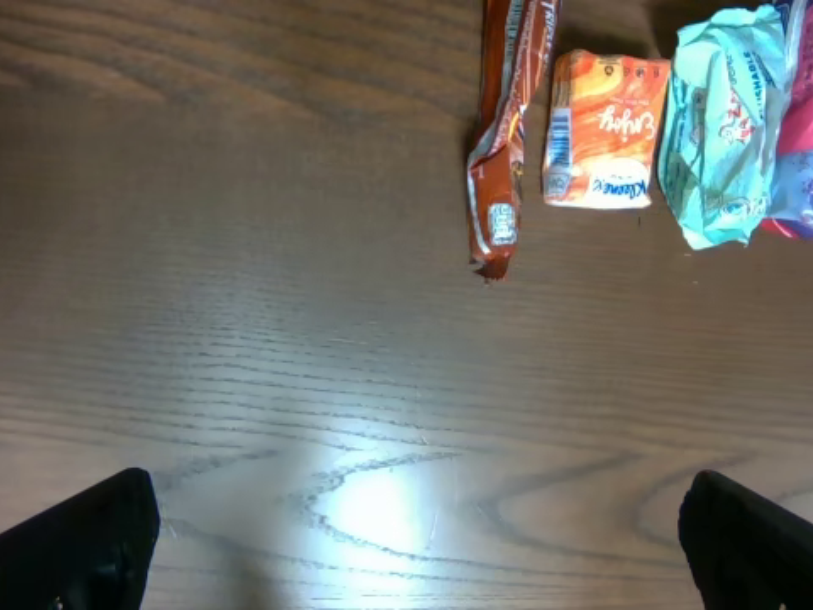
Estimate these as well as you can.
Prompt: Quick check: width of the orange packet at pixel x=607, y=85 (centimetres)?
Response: About 5 centimetres

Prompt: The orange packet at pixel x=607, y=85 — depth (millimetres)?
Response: About 261 millimetres

